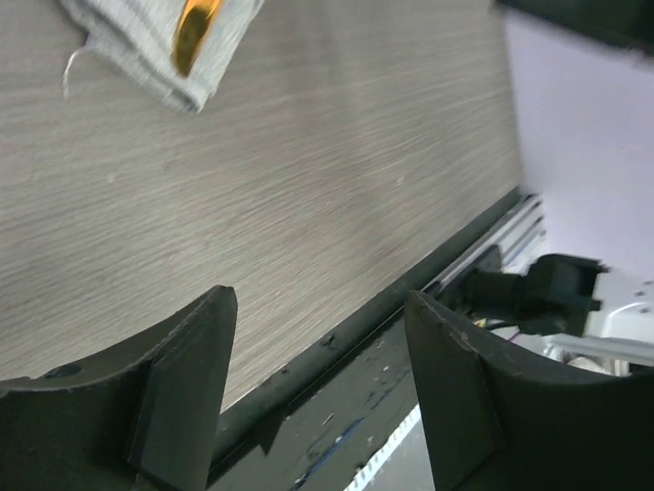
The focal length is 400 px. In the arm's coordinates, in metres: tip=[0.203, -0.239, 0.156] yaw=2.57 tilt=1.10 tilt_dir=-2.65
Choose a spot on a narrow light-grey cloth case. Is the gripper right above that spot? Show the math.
Narrow light-grey cloth case: at (130, 31)
Spot straight below the gripper: (162, 279)
Error right in the image ≈ -0.032 m
Error up in the image ≈ 0.134 m
Image right, in the arm's axes = (cos(yaw), sin(yaw)) = (cos(2.57), sin(2.57)) = (-0.841, 0.541)
Image up, in the arm's axes = (-sin(yaw), cos(yaw)) = (-0.541, -0.841)
Move = error right × image right + error up × image up = -0.032 × (-0.841, 0.541) + 0.134 × (-0.541, -0.841) = (-0.046, -0.130) m
Goal = tip + move = (0.203, -0.239) + (-0.046, -0.130) = (0.157, -0.369) m
Length of the move = √((-0.046)² + (-0.130)²) = 0.138 m
Lined up (within 0.02 m)? 0.138 ≥ 0.02, so no
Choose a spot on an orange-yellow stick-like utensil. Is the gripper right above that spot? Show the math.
Orange-yellow stick-like utensil: at (191, 30)
Spot straight below the gripper: (162, 279)
Error right in the image ≈ 0.005 m
Error up in the image ≈ 0.151 m
Image right, in the arm's axes = (cos(yaw), sin(yaw)) = (cos(2.57), sin(2.57)) = (-0.841, 0.541)
Image up, in the arm's axes = (-sin(yaw), cos(yaw)) = (-0.541, -0.841)
Move = error right × image right + error up × image up = 0.005 × (-0.841, 0.541) + 0.151 × (-0.541, -0.841) = (-0.086, -0.124) m
Goal = tip + move = (0.203, -0.239) + (-0.086, -0.124) = (0.117, -0.363) m
Length of the move = √((-0.086)² + (-0.124)²) = 0.151 m
Lined up (within 0.02 m)? 0.151 ≥ 0.02, so no
